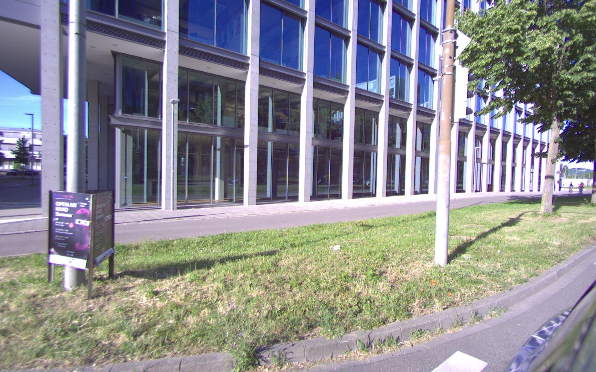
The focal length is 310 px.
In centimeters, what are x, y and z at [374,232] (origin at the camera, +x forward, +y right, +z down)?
(807, 211, 128)

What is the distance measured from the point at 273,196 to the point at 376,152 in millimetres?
11608

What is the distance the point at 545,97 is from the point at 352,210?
875 centimetres

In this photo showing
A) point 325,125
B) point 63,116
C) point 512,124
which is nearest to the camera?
point 63,116

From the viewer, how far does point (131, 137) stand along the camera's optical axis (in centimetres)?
1437

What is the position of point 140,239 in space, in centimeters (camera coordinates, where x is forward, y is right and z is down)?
(745, -370, 132)

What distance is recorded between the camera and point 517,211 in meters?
13.5

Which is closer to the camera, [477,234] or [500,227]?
[477,234]

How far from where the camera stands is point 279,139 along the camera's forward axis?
19.1 meters

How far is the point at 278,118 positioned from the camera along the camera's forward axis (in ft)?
69.1

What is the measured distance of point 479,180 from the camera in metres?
37.2

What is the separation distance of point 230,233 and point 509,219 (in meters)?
9.62

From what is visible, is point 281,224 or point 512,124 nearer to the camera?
point 281,224

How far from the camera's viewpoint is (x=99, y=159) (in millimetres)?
21730

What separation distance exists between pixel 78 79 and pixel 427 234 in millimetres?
6967

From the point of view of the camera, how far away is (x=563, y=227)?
28.4 ft

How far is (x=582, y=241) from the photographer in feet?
22.5

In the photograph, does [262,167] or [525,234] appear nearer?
[525,234]

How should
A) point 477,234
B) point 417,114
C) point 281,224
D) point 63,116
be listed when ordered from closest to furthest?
point 477,234 < point 281,224 < point 63,116 < point 417,114

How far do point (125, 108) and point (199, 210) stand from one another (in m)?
5.89

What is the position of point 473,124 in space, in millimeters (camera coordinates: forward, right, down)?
(31732, 18439, -5735)

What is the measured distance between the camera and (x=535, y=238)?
7.17 meters

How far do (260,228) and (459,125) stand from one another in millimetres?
26964
